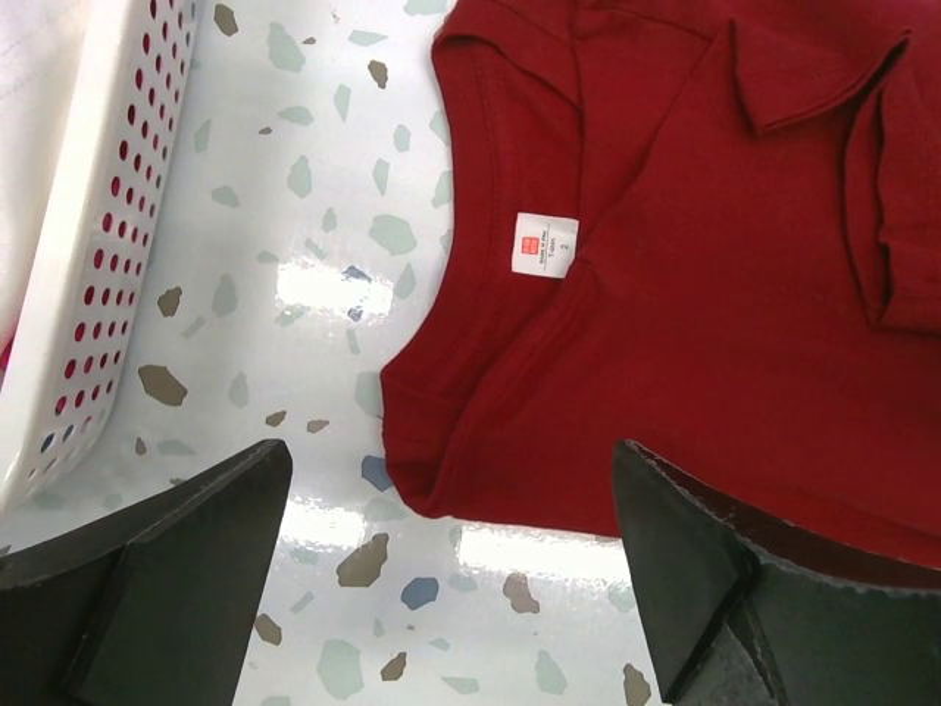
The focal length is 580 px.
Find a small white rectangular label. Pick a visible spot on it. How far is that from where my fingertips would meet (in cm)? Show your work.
Where the fingertips would meet: pixel (448, 452), depth ≈ 14.8 cm
Small white rectangular label: pixel (544, 243), depth ≈ 23.6 cm
Forward = object depth - fingertip depth = 23.6 - 14.8 = 8.8 cm
Right of the fingertips ≈ 3.5 cm
Down from the fingertips ≈ -7.1 cm
Straight-line distance = √(forward² + right² + down²) = √(8.8² + 3.5² + (-7.1)²) = 11.8 cm
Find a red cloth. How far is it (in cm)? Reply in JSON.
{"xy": [740, 322], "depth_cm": 23.8}
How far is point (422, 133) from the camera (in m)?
0.237
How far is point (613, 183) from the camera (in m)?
0.238
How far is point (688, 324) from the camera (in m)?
0.235
